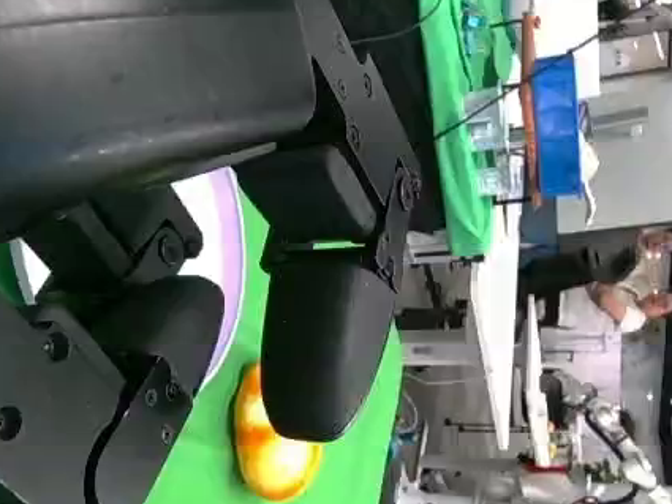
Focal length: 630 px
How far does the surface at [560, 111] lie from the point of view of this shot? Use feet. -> The distance between the lens and the surface at [560, 111] is 3.4ft.
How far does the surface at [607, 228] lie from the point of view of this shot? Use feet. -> The distance between the lens and the surface at [607, 228] is 4.4ft.
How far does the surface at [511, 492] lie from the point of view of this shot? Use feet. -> The distance between the lens and the surface at [511, 492] is 8.7ft.
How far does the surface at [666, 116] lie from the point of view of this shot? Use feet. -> The distance between the lens and the surface at [666, 116] is 5.0ft.
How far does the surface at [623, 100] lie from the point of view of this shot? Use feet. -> The distance between the lens and the surface at [623, 100] is 5.2ft.
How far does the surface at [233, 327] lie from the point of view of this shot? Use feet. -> The distance between the lens and the surface at [233, 327] is 1.4ft.
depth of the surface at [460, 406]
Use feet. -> Relative to the camera, the surface at [460, 406] sits at a depth of 14.9ft.
